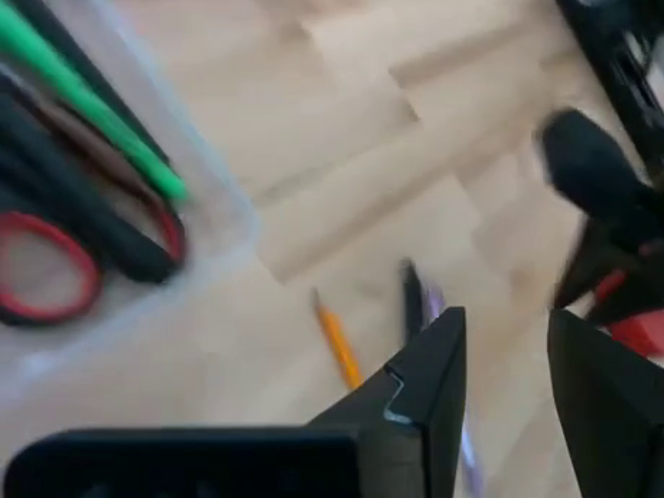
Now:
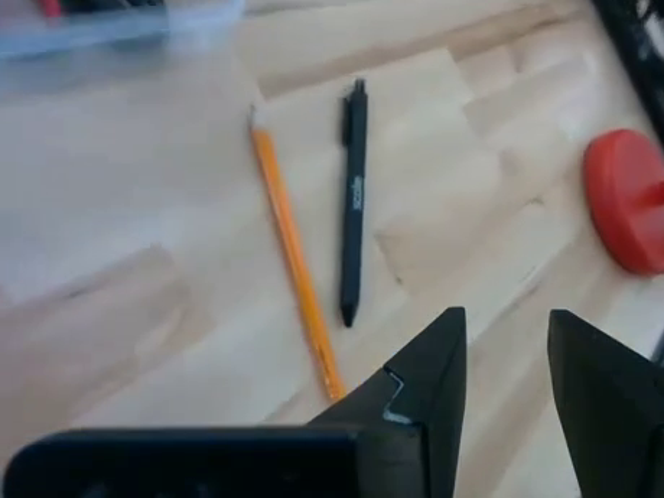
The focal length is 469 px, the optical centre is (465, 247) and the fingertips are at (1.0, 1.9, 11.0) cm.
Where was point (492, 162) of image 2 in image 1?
[502, 284]
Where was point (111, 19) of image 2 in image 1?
[170, 285]
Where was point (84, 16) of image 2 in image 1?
[150, 288]
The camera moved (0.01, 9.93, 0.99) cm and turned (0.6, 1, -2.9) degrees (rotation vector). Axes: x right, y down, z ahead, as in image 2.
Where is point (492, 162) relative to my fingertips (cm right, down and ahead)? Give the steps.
In image 1: (502, 284)
Lens distortion: small
With the camera's turn undone = (502, 284) rotated by (-0.6, -1, 2.9) degrees = (492, 291)
Parallax in y = 291 - 162 = 129 px
Pixels from centre = 291 - 247 = 44 px
Depth = (focal length × move down - pixels from centre × move ahead) / parallax = (469 × 9.93 - 44 × 0.99) / 129 = (4657.17 - 43.56) / 129 = 4613.61 / 129 = 35.8 cm
Right of the camera = (x - centre x) × depth / focal length = (492 - 465) × 35.8 / 469 = 2.1 cm
Down from the camera = (y - centre y) × depth / focal length = (162 - 247) × 35.8 / 469 = -6.5 cm
Offset = (right, down, depth) - fingertips = (2.1, -6.5, 35.8) - (1.0, 1.9, 11.0) = (1.1, -8.4, 24.8) cm
Would the fingertips close on that exact spot? no
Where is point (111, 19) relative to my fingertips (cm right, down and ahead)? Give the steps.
In image 1: (170, 285)
Lens distortion: small
With the camera's turn undone = (170, 285) rotated by (-0.6, -1, 2.9) degrees = (157, 275)
Parallax in y = 275 - 19 = 256 px
Pixels from centre = 275 - 247 = 28 px
Depth = (focal length × move down - pixels from centre × move ahead) / parallax = (469 × 9.93 - 28 × 0.99) / 256 = (4657.17 - 27.72) / 256 = 4629.45 / 256 = 18.1 cm
Right of the camera ≈ -13.9 cm
Down from the camera ≈ -8.9 cm
Offset = (right, down, depth) - fingertips = (-13.9, -8.9, 18.1) - (1.0, 1.9, 11.0) = (-14.9, -10.8, 7.1) cm
Would the fingertips close on that exact spot? no
